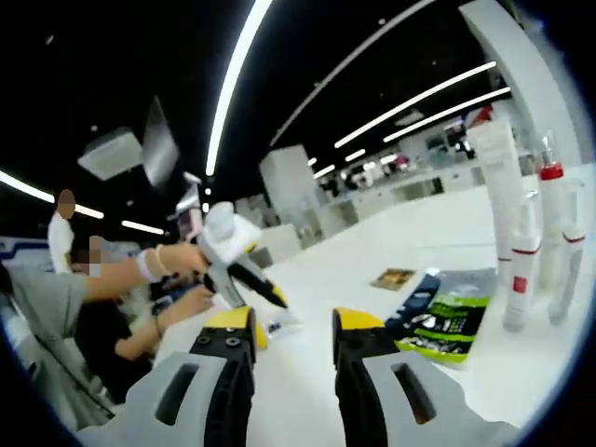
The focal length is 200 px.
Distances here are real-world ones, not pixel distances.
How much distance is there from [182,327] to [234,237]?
33.3 centimetres

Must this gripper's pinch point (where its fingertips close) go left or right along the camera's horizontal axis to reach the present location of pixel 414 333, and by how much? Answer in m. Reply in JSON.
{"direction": "right", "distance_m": 0.118}

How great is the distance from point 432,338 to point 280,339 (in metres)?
0.208

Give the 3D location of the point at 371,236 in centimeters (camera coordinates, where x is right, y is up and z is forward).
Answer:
(25.9, -4.4, 64.6)

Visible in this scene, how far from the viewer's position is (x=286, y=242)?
7.452 ft

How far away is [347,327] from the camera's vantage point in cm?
8.4

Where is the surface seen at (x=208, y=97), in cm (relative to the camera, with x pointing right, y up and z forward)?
(-126.4, 181.5, 221.2)

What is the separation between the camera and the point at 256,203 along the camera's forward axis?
17.843 feet

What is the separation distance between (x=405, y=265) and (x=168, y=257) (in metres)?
0.425

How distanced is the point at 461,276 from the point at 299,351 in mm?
255

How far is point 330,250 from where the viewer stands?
26.30 inches

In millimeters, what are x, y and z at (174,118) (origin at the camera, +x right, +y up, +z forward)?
(-1880, 1621, 2316)

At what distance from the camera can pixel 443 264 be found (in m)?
0.273

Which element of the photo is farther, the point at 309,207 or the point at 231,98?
the point at 309,207

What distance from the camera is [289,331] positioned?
273mm

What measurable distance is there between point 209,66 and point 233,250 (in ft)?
8.543

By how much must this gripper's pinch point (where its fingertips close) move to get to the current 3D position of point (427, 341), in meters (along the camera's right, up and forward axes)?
(0.123, -0.065, 0.013)

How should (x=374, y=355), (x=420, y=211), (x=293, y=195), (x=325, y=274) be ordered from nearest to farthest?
(x=374, y=355), (x=325, y=274), (x=420, y=211), (x=293, y=195)

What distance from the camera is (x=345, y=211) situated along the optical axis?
3.777 m

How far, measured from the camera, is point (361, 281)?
358 millimetres

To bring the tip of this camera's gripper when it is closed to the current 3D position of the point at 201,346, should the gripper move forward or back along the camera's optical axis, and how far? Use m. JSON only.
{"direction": "back", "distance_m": 0.064}

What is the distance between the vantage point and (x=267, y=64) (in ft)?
6.744

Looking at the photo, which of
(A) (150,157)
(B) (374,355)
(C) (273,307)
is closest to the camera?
(B) (374,355)

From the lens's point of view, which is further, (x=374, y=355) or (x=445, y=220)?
(x=445, y=220)

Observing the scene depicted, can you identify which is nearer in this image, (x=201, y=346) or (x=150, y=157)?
(x=201, y=346)

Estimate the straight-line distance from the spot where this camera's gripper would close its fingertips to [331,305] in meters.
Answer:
0.210

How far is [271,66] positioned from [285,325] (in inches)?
118.35
